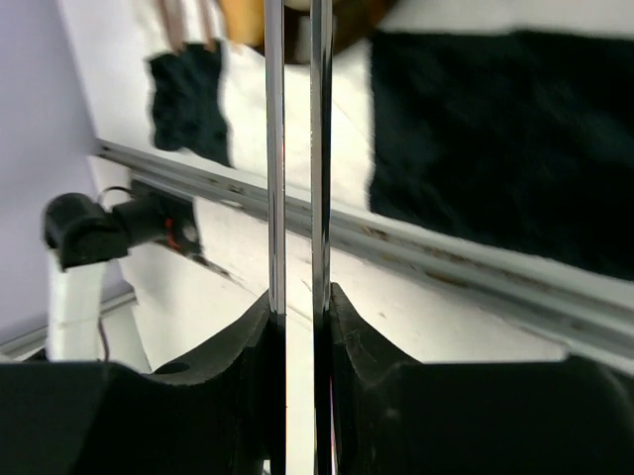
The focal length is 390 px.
Point (39, 99) is more remote from the camera than point (227, 220) by 202 mm.
The range from the camera to point (287, 128) is 296 mm.
Point (160, 280) sits 693 mm from the camera.
